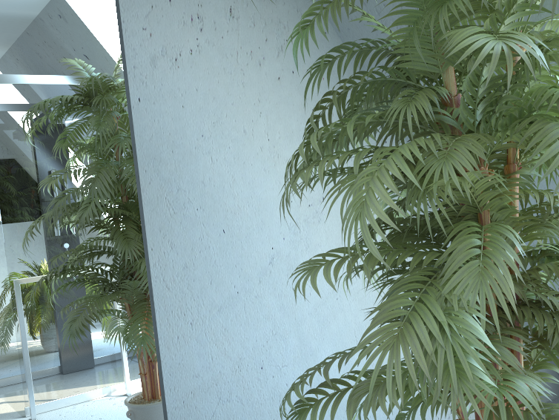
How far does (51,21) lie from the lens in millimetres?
2047

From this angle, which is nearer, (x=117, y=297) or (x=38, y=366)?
(x=38, y=366)

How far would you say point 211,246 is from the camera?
2.29 metres

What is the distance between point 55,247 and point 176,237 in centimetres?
40

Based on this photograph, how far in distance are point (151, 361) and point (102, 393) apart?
0.60 ft

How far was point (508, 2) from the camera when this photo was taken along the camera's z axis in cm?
131

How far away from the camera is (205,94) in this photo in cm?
231

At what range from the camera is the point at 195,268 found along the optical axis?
7.39 ft

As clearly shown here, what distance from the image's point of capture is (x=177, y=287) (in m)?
2.21

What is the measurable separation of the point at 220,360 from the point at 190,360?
117mm

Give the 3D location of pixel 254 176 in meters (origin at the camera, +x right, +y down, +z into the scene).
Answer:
(-0.09, -0.12, 2.40)

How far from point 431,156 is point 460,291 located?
10.1 inches

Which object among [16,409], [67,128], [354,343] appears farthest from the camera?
[354,343]

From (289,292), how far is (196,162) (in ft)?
1.98

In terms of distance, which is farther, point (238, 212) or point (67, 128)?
point (238, 212)

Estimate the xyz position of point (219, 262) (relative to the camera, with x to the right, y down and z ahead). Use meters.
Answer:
(-0.21, 0.18, 2.30)

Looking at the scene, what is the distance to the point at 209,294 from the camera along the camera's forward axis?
2.28 m

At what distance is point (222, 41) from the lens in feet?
7.73

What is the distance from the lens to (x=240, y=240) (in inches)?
92.9

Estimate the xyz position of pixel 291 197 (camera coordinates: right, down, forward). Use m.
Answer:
(0.05, -0.05, 2.49)

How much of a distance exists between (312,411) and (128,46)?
53.0 inches

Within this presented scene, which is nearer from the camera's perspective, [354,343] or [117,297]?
[117,297]

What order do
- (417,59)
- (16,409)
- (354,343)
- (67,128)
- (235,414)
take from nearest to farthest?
(417,59), (16,409), (67,128), (235,414), (354,343)
